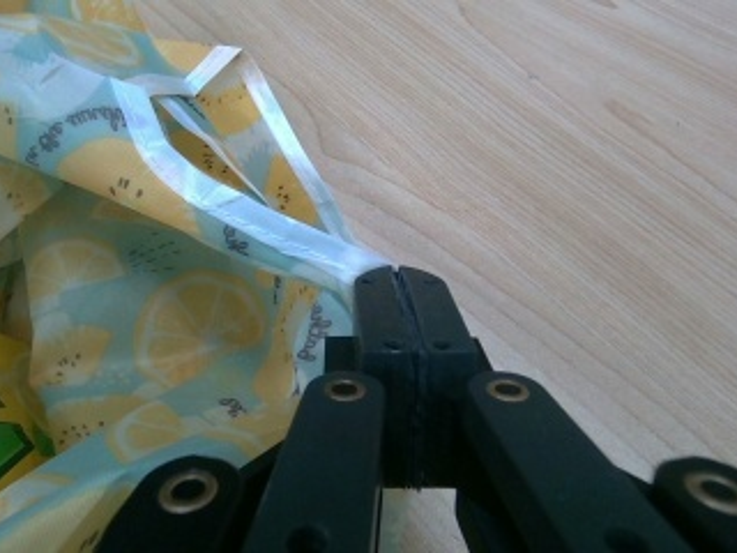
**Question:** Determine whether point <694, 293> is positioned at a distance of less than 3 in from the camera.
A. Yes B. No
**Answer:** B

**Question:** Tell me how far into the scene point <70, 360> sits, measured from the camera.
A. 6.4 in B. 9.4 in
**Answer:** A

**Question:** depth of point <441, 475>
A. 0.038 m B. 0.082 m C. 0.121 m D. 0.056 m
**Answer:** B

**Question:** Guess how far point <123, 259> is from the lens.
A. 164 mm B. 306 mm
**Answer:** A

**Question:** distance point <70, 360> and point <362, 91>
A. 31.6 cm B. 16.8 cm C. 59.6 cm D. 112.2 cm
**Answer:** B

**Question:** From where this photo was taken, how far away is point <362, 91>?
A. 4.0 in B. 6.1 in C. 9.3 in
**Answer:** C

